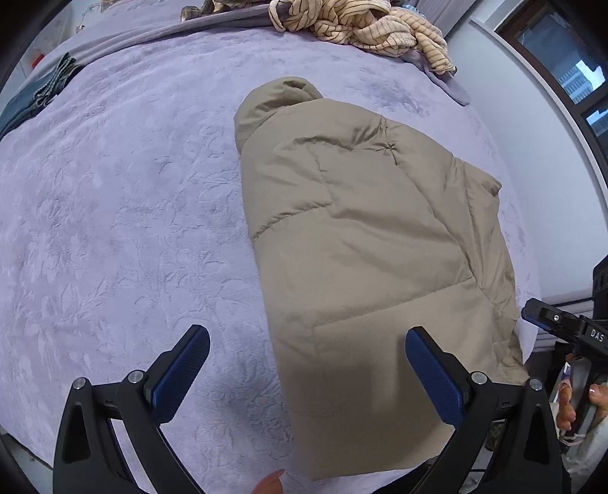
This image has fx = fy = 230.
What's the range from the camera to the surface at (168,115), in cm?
23.8 cm or so.
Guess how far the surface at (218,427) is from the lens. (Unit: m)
Its depth is about 0.170 m.
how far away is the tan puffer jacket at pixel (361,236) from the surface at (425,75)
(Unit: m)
About 0.690 m, straight-line.
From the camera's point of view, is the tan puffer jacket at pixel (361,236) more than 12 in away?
nope
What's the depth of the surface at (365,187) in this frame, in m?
About 0.142 m.
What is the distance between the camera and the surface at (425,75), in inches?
The camera is 18.0 in from the surface at (425,75).
